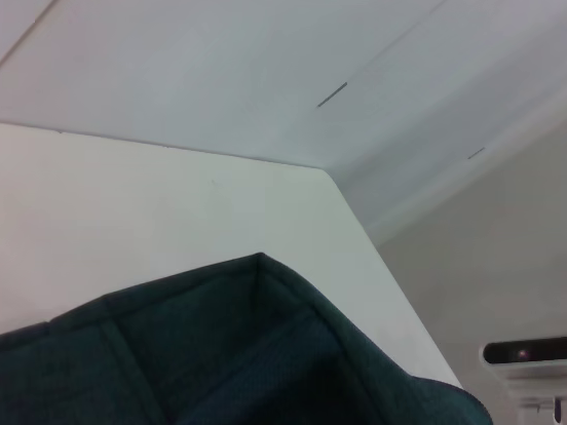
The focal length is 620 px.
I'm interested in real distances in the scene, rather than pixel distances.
Operator: How far is the point at (130, 179) to the point at (351, 268)? No need to be exact.
Robot: About 14 in
Operator: Please tell me the depth of the point at (37, 221) as seen from the camera. No need to be exact.
Robot: About 17 in
Operator: How far is the point at (130, 179) from where the picture was taken? No need to be exact.
Robot: About 21 in
Operator: Is it the point at (297, 12) or the point at (469, 72) that's farther from the camera?
Robot: The point at (469, 72)
Operator: Range to the point at (360, 265)? No need to be exact.
Robot: About 33 in
Operator: distance from camera to the point at (351, 268)? No need to be exact.
Robot: About 32 in
Operator: Any idea how far the point at (297, 12) is from the point at (360, 265)? No need to be exact.
Robot: About 16 in
